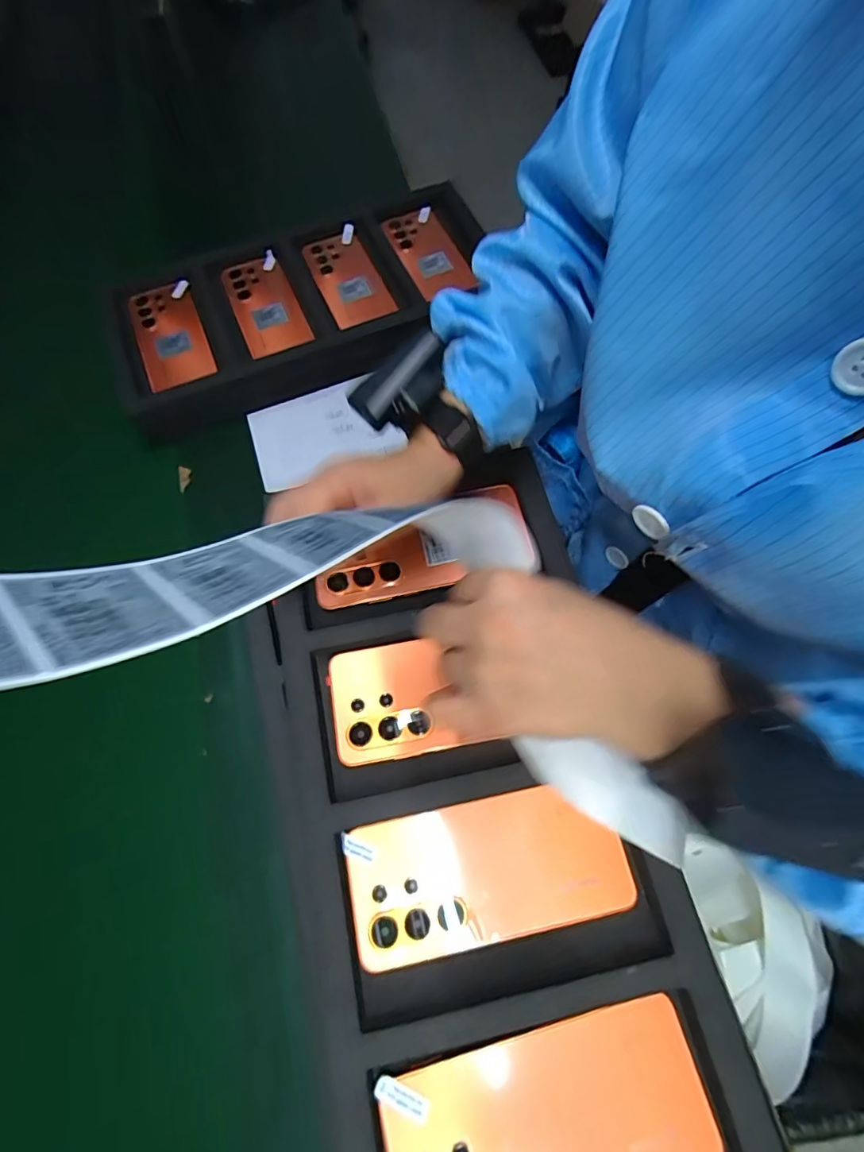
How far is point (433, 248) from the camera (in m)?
0.670
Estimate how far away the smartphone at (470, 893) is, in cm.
31.5
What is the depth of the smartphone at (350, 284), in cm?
65.5
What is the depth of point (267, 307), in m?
0.631
